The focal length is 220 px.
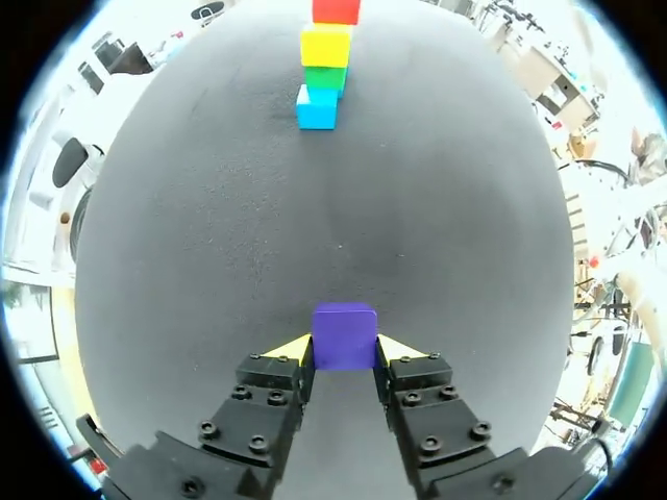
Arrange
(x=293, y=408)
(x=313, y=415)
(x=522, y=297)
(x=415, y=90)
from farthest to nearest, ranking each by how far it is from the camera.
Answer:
(x=415, y=90), (x=522, y=297), (x=313, y=415), (x=293, y=408)

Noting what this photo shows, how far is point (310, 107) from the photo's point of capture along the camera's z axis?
0.458 feet

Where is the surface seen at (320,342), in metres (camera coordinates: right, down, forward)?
(-0.011, 0.042, 0.100)

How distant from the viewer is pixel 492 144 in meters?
0.18

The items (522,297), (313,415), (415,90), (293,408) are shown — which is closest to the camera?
(293,408)

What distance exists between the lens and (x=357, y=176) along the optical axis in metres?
0.16

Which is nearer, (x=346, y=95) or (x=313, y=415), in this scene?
(x=313, y=415)

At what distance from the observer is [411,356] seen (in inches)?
3.17

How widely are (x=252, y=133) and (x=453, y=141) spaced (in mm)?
191

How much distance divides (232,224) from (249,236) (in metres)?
0.02

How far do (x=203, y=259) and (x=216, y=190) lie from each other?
58 millimetres

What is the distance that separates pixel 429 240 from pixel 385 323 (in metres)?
0.07

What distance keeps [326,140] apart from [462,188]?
0.12 metres

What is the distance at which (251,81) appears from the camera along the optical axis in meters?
0.17

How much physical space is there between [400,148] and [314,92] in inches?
3.43

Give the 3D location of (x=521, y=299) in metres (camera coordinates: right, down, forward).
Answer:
(0.173, 0.043, 0.158)

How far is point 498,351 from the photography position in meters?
0.15

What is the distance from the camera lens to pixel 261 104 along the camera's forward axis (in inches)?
6.64

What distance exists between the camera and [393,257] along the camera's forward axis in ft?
0.51

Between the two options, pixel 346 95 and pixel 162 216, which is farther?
pixel 346 95

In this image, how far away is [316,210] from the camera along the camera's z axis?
156 mm

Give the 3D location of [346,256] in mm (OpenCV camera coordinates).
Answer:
(2, 1, 153)

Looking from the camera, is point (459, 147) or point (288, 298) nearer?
point (288, 298)
